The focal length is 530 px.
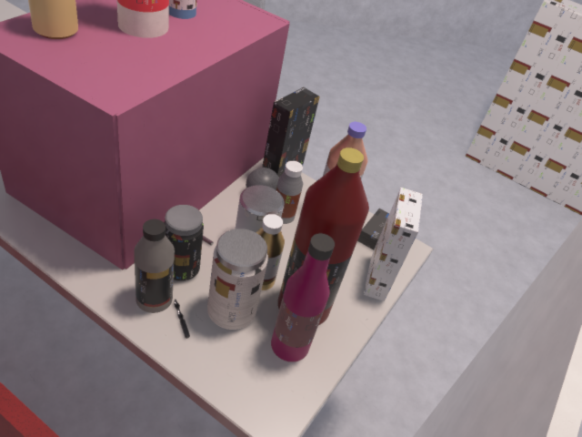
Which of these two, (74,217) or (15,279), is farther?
(15,279)

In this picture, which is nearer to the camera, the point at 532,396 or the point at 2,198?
the point at 532,396

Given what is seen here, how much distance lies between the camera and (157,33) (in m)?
0.814

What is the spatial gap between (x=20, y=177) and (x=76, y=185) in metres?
0.151

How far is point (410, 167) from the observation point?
2317 millimetres

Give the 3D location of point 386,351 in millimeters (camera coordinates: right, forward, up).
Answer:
(291, 1616, -404)

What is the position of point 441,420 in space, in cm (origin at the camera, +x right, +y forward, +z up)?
(29.2, 103.6, -39.1)

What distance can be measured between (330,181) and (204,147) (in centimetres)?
29.6

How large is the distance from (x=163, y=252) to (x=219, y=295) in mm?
101

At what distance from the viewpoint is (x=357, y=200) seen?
26.91 inches

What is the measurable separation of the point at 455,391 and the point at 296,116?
649 mm

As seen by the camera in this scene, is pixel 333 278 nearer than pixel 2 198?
Yes

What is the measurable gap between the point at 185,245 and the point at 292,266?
16.4 cm

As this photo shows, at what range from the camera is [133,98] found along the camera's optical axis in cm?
69.1

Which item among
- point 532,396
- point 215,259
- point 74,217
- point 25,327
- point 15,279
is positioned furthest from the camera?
point 15,279

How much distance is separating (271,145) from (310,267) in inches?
15.41

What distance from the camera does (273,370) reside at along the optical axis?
78.0cm

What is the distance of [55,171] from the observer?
803 millimetres

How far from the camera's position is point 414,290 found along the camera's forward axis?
1.812 metres

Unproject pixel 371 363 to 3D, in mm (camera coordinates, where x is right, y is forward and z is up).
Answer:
(238, 1577, -429)

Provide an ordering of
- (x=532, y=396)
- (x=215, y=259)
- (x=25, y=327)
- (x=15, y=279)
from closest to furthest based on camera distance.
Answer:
(x=532, y=396)
(x=215, y=259)
(x=25, y=327)
(x=15, y=279)

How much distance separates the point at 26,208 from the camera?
91.8cm

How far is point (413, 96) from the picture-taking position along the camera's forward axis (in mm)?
2771
